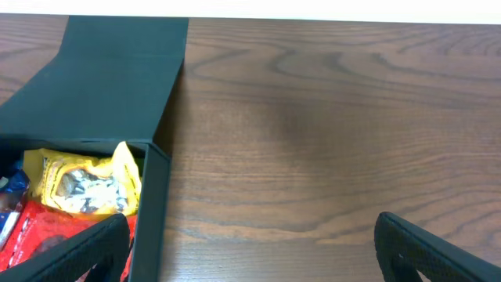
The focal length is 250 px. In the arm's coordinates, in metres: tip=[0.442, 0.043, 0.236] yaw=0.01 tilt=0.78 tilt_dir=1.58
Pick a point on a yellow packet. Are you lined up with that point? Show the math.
Yellow packet: pixel (84, 185)
Where the gripper would land, going straight down: (247, 232)
Offset right in the picture ≈ -0.186 m
Offset up in the picture ≈ 0.048 m
Picture right, in the arm's axes = (cos(yaw), sin(yaw)) = (cos(0.01), sin(0.01)) = (1.000, 0.010)
Picture up, in the arm's axes = (-sin(yaw), cos(yaw)) = (-0.010, 1.000)
Move = offset right × picture right + offset up × picture up = -0.186 × (1.000, 0.010) + 0.048 × (-0.010, 1.000) = (-0.186, 0.046) m
New position = tip + move = (0.442, 0.043) + (-0.186, 0.046) = (0.256, 0.089) m
Distance to move = √((-0.186)² + 0.046²) = 0.192 m
Lined up (within 0.02 m)? 0.192 ≥ 0.02, so no
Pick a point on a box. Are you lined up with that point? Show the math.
Box: pixel (88, 106)
Where the gripper would land, going straight down: (247, 232)
Offset right in the picture ≈ -0.198 m
Offset up in the picture ≈ 0.143 m
Picture right, in the arm's axes = (cos(yaw), sin(yaw)) = (cos(0.01), sin(0.01)) = (1.000, 0.010)
Picture up, in the arm's axes = (-sin(yaw), cos(yaw)) = (-0.010, 1.000)
Move = offset right × picture right + offset up × picture up = -0.198 × (1.000, 0.010) + 0.143 × (-0.010, 1.000) = (-0.199, 0.141) m
New position = tip + move = (0.442, 0.043) + (-0.199, 0.141) = (0.243, 0.184) m
Distance to move = √((-0.199)² + 0.141²) = 0.244 m
Lined up (within 0.02 m)? 0.244 ≥ 0.02, so no
